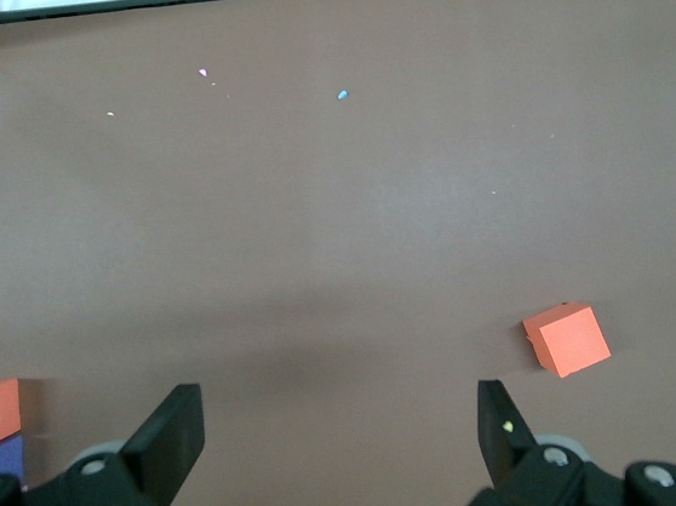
Input: Does moving the purple-blue block located at (1, 458) leftward, as the camera sees it, eat into the gap between it and the orange block located at (565, 333)?
Output: No
Input: If a robot sorting these two by position mixed up its rule and ordered them right-to-left instead of left-to-right, which comes first, the purple-blue block located at (1, 458) or the orange block located at (565, 333)?
Output: The orange block
